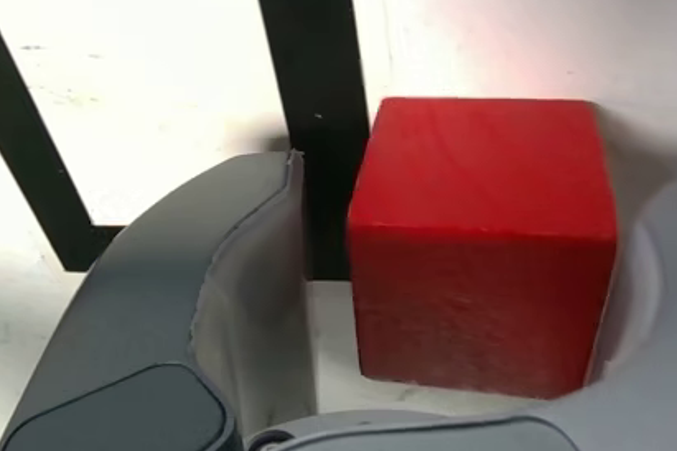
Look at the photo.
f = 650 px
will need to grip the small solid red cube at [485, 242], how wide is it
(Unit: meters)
0.039 m
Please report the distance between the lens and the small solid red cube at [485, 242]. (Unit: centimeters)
9.5 cm
